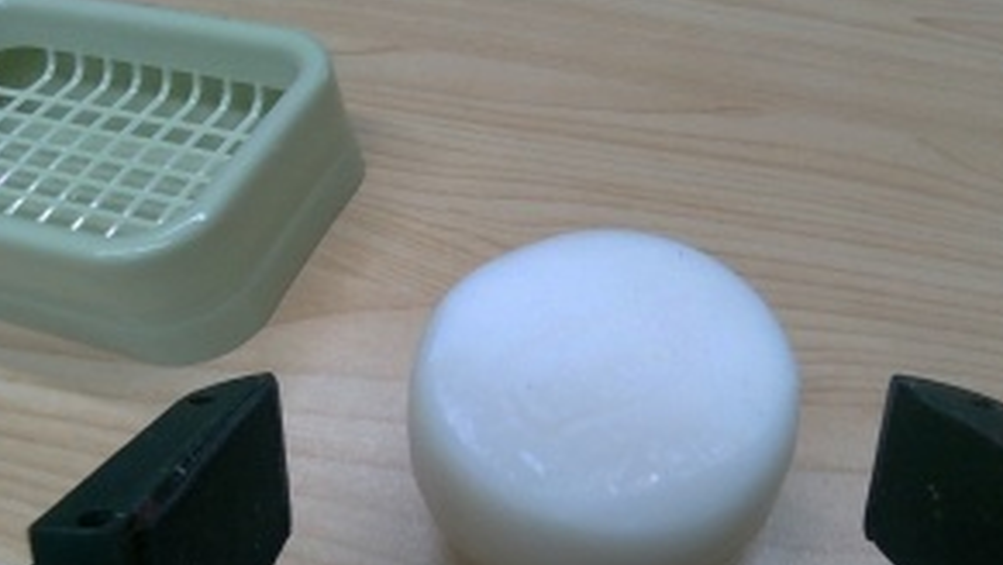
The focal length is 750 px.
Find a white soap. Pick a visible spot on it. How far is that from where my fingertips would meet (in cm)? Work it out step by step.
Where the fingertips would meet: pixel (575, 432), depth ≈ 11.2 cm
White soap: pixel (604, 418), depth ≈ 11.4 cm
Ahead = object depth − fingertip depth = 11.4 − 11.2 = 0.2 cm
Right of the fingertips ≈ 0.5 cm
Down from the fingertips ≈ -0.2 cm
Straight-line distance = √(ahead² + right² + down²) = √(0.2² + 0.5² + (-0.2)²) = 0.6 cm
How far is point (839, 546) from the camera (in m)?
0.141
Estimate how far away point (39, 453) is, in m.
0.159
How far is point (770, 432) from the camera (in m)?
0.114
